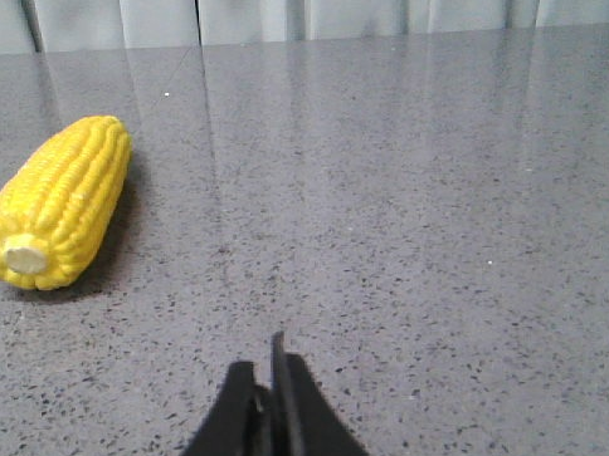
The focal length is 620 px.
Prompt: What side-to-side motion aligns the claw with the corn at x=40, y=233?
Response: left 9.5 cm

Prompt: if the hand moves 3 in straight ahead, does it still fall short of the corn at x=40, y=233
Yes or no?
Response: yes

